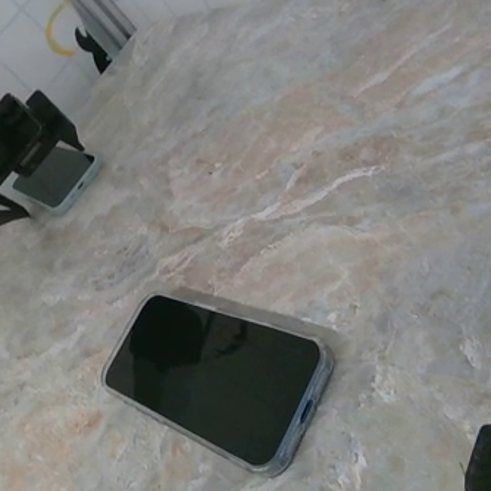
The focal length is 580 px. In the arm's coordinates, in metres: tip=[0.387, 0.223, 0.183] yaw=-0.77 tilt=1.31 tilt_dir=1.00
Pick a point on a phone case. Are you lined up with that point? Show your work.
Phone case: pixel (218, 305)
Where the gripper would land if it went straight down: below the image
Gap right in the image ≈ -0.102 m
Gap up in the image ≈ 0.195 m
Image right, in the arm's axes = (cos(yaw), sin(yaw)) = (cos(-0.77), sin(-0.77)) = (0.718, -0.696)
Image up, in the arm's axes = (-sin(yaw), cos(yaw)) = (0.696, 0.718)
Move = gap right × image right + gap up × image up = -0.102 × (0.718, -0.696) + 0.195 × (0.696, 0.718) = (0.062, 0.211) m
Goal = tip + move = (0.387, 0.223) + (0.062, 0.211) = (0.449, 0.434) m
Length of the move = √(0.062² + 0.211²) = 0.220 m
Lined up (within 0.02 m)? 0.220 ≥ 0.02, so no
